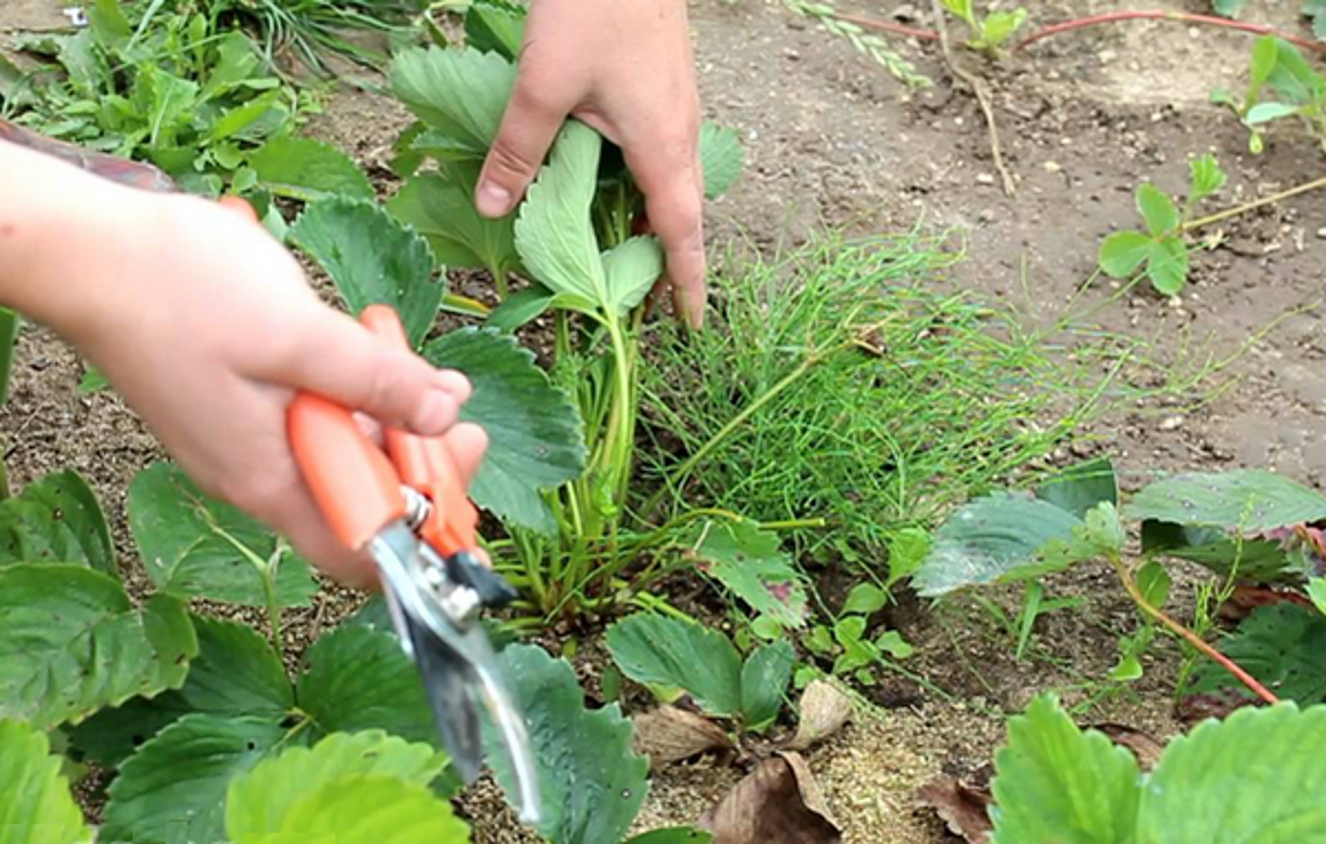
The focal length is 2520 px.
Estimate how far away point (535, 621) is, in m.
0.994
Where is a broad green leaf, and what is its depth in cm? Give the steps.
Location: (319, 772)
Edge pixels: (226, 803), (432, 747)
Span in pixels = √((432 - 226)² + (803 - 747)²) = 213 px
Actual span ≈ 5.9 cm
Depth = focal length · actual span / span in pixels = 2520 · 5.9 / 213 = 69.8 cm
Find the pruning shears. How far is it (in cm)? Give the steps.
Location: (418, 560)
Edge pixels: (246, 202), (533, 820)
Span in pixels = √((533 - 246)² + (820 - 202)²) = 681 px
Actual span ≈ 18.3 cm
Depth = focal length · actual span / span in pixels = 2520 · 18.3 / 681 = 67.7 cm
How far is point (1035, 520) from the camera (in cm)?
97.5
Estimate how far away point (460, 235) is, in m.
1.057
